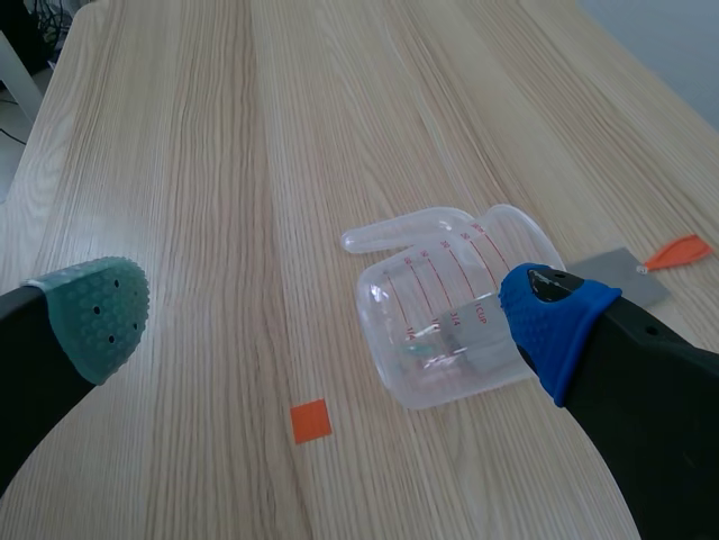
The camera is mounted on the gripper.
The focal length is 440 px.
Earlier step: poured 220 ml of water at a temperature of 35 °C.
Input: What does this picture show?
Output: It shows a robot-style gripper over a wooden table where a transparent measuring cup is lying on its side.
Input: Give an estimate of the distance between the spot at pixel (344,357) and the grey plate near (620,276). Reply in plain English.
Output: 7.8 inches or so.
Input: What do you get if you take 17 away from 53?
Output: 36
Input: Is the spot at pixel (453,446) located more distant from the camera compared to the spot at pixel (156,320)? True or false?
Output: false
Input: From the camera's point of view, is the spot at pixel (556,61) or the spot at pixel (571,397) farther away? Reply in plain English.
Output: It would be the spot at pixel (556,61).
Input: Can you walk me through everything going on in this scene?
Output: A clear plastic measuring cup with red markings lies on its side on a light wood-grain table, near a small orange patch and a flat grey piece with an orange loop. Two dark gripper fingers reach in from the sides, one with a teal textured tip and the other with a blue one. The blue-tipped finger is right by the cup.
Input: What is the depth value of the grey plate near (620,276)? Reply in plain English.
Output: Approximately 11.8 inches.
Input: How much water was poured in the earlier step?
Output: 220 ml
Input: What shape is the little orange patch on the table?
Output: It is roughly square.
